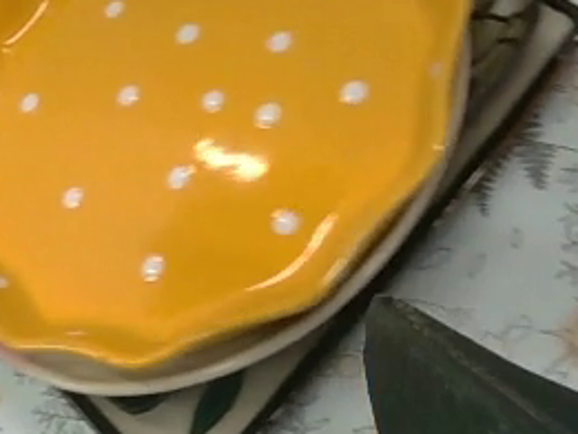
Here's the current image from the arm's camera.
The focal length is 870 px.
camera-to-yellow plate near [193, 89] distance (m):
0.289
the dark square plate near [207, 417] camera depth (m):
0.294
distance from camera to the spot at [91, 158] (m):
0.293
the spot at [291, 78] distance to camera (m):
0.277
